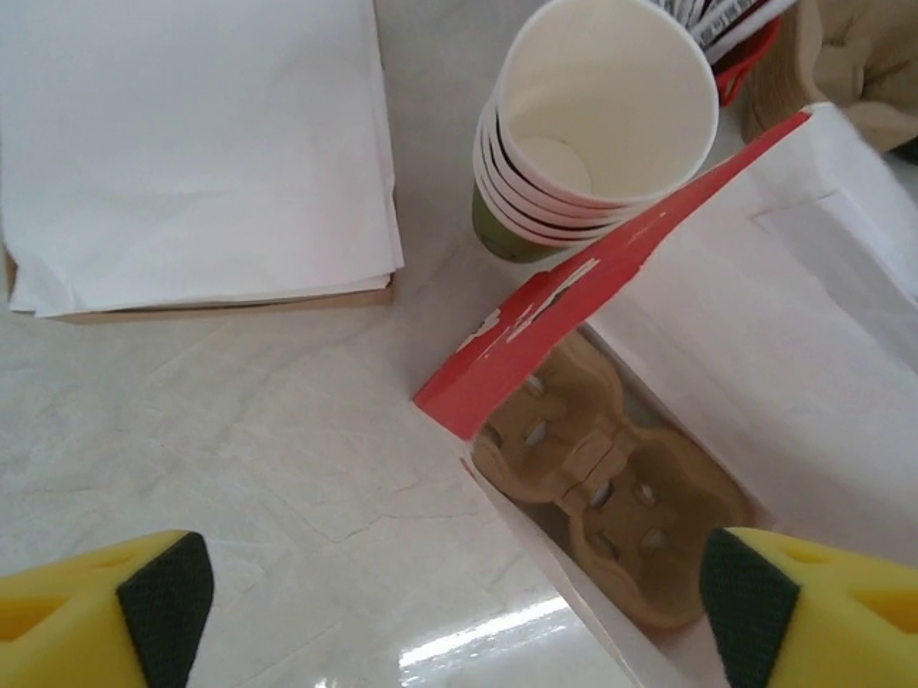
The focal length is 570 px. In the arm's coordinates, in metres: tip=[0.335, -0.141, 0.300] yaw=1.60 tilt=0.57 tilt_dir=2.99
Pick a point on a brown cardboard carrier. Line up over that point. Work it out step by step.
Brown cardboard carrier: pixel (611, 480)
Where the gripper would land: (403, 446)
Gap right in the image ≈ 0.134 m
Gap up in the image ≈ -0.023 m
Image right, in the arm's axes = (cos(yaw), sin(yaw)) = (cos(1.60), sin(1.60)) = (-0.029, 1.000)
Image up, in the arm's axes = (-sin(yaw), cos(yaw)) = (-1.000, -0.029)
Move = gap right × image right + gap up × image up = 0.134 × (-0.029, 1.000) + (-0.023) × (-1.000, -0.029) = (0.019, 0.135) m
Goal = tip + move = (0.335, -0.141) + (0.019, 0.135) = (0.354, -0.006) m
Length of the move = √(0.019² + 0.135²) = 0.136 m
Lined up already (within 0.02 m)? 0.136 ≥ 0.02, so no
